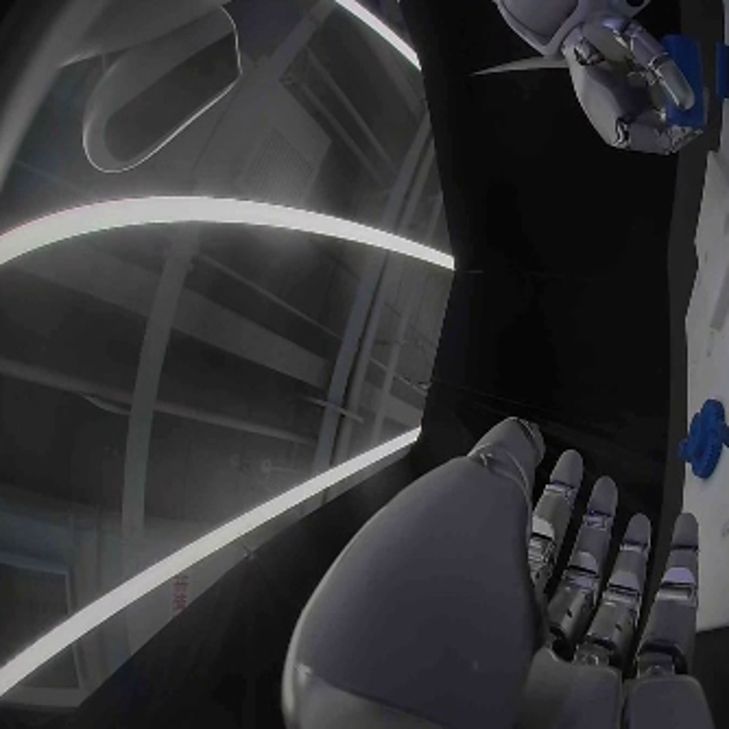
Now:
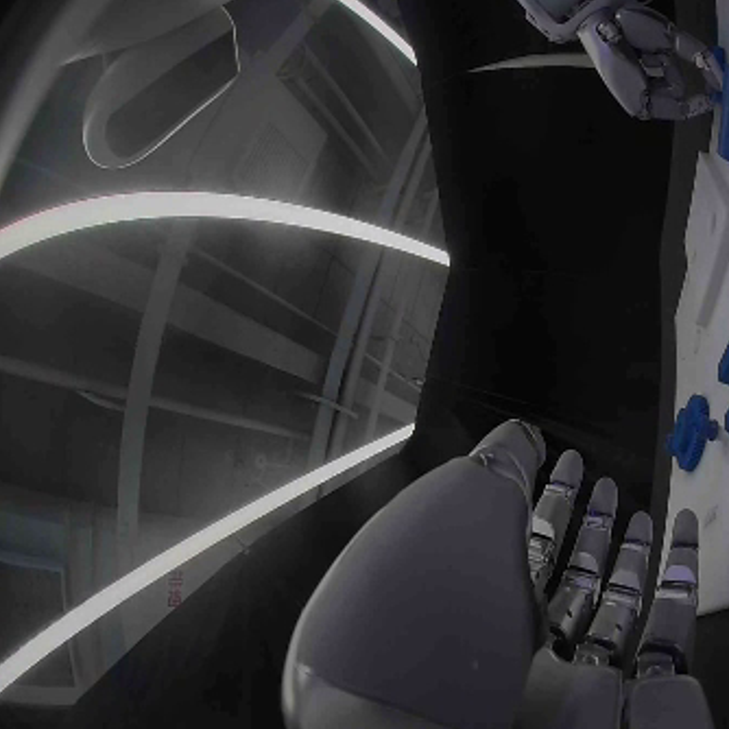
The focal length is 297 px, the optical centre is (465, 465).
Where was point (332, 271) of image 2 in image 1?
[337, 276]
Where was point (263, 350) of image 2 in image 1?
[267, 354]
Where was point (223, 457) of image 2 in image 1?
[228, 461]
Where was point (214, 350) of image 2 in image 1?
[219, 354]
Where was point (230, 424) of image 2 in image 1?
[235, 428]
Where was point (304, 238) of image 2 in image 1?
[308, 243]
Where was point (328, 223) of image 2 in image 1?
[332, 228]
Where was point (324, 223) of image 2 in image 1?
[328, 228]
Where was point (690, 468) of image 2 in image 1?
[706, 475]
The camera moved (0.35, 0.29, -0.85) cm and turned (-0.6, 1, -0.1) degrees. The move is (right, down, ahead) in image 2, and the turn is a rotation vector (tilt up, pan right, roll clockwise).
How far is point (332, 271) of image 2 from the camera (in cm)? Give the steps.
In image 1: (337, 276)
Lens distortion: too large to triangulate
Estimated depth ≈ 213.6 cm
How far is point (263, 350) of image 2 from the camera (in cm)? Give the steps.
In image 1: (267, 354)
Lens distortion: too large to triangulate
Estimated depth ≈ 185.0 cm
